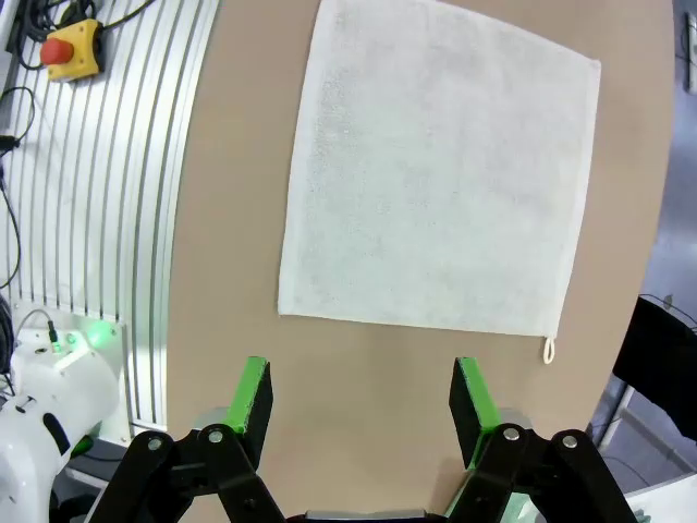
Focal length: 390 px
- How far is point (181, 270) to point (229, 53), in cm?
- 22.8 cm
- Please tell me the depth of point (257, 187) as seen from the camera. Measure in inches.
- 14.8 in
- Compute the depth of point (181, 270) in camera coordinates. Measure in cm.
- 38.8 cm
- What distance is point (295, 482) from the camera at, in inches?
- 18.2 in
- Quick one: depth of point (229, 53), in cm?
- 34.2 cm
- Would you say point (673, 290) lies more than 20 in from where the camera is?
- Yes
